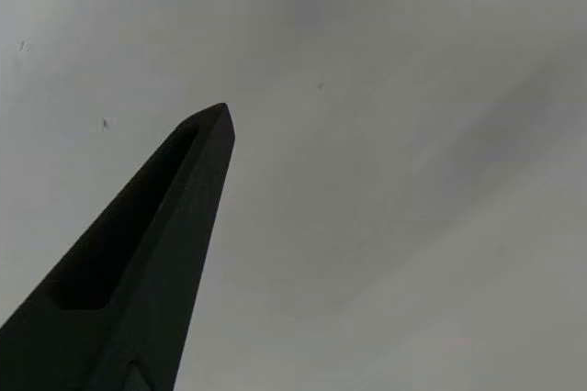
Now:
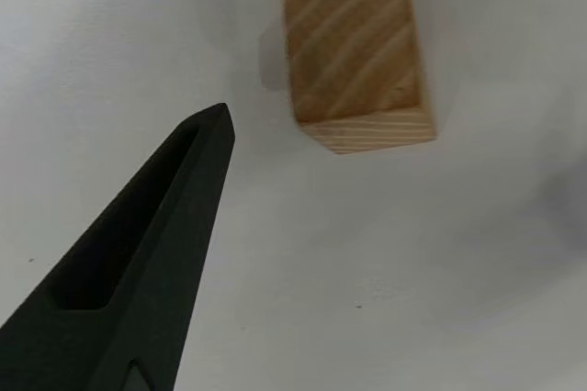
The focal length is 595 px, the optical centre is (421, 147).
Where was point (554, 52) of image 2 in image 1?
out of view
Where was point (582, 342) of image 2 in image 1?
[552, 109]
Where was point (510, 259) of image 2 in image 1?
[473, 16]
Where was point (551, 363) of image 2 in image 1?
[525, 136]
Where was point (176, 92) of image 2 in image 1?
out of view
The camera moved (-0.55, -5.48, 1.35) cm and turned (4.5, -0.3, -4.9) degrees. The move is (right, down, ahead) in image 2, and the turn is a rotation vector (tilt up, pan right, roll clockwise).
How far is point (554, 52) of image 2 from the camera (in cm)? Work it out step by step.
In image 1: out of view, so can't triangulate
Depth by eye ≈ 13.0 cm
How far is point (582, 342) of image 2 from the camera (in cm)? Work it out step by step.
In image 1: (552, 109)
Lens distortion: small
Without the rotation = (552, 109) rotated by (-4.5, 0.3, 4.9) degrees = (556, 167)
Shift in y = 167 − 342 = -175 px
Pixels from centre = 167 − 147 = 20 px
Depth = (focal length × move down − pixels from centre × move ahead) ÷ shift = (595 × (-5.48) − 20 × 1.35) ÷ (-175) = (-3260.6 − 27) ÷ (-175) = -3287.6 ÷ (-175) = 18.8 cm
